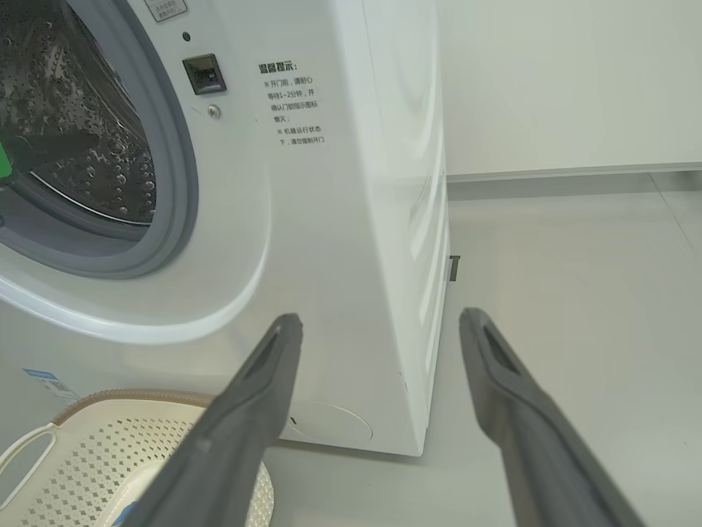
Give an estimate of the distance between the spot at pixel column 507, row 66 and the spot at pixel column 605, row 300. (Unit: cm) About 45.0 cm.
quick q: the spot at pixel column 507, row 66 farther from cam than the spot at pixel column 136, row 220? Yes.
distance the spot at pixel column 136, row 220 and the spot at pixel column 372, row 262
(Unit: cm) About 32.2 cm.
